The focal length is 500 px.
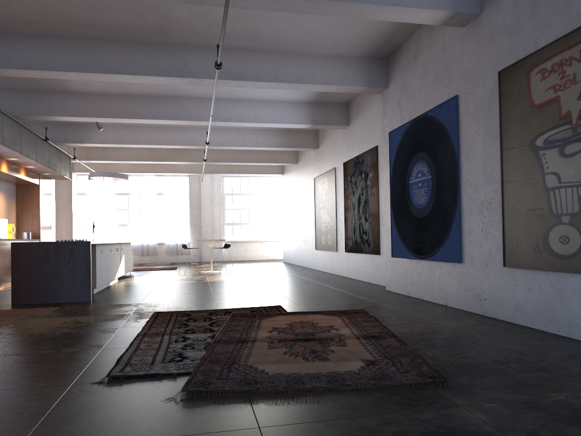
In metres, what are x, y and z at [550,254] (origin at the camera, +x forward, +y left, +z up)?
(4.70, -2.23, -0.23)

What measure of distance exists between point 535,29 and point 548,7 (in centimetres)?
23

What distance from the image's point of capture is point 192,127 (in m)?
13.5

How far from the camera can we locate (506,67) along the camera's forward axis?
5.29 metres

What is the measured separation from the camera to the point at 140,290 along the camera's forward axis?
31.5ft

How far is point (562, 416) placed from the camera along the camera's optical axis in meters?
2.56

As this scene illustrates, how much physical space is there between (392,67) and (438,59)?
5.47ft

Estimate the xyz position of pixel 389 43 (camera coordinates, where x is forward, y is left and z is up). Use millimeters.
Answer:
(7899, -1218, 2916)

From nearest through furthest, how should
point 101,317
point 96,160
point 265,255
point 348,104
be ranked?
point 101,317
point 348,104
point 96,160
point 265,255

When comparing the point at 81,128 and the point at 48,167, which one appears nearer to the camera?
the point at 48,167

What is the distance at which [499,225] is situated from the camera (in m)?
5.51

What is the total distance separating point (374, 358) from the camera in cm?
374

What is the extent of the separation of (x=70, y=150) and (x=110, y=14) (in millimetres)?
9999

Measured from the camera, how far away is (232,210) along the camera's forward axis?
73.5 feet

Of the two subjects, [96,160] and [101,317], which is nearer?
[101,317]

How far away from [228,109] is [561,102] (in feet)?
25.1

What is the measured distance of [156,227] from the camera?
846 inches

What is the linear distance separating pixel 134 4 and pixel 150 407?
215 inches

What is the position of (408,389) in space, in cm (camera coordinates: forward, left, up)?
(307, -59, -98)

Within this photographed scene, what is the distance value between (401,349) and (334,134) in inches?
365

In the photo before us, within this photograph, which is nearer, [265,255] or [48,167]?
[48,167]

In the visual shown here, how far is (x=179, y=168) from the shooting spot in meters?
19.0

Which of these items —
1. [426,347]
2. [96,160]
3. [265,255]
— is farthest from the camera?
[265,255]
